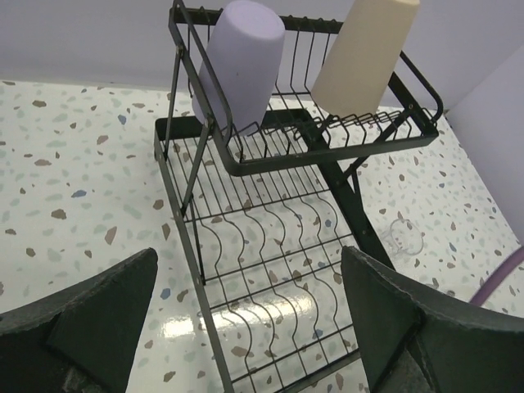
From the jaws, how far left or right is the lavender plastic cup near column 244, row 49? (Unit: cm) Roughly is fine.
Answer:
Left by 1 cm
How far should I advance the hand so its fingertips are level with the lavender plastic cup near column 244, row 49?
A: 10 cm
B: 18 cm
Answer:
B
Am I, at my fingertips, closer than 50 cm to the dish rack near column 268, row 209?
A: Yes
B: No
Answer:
A
